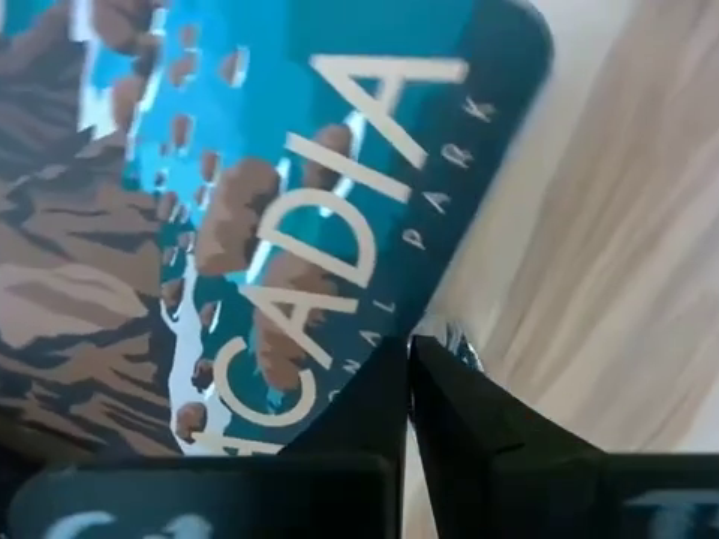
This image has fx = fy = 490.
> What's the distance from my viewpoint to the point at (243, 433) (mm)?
143 millimeters
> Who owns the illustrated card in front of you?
I can't tell who owns the card from the photo.
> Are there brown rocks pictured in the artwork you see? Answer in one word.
Yes
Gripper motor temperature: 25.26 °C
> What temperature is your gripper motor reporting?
My gripper motor is reporting 25.26 °C.
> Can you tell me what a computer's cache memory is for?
Cache memory keeps frequently used data close to the processor so it can be reached quickly.
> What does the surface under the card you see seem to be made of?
Light wood or wood-look material
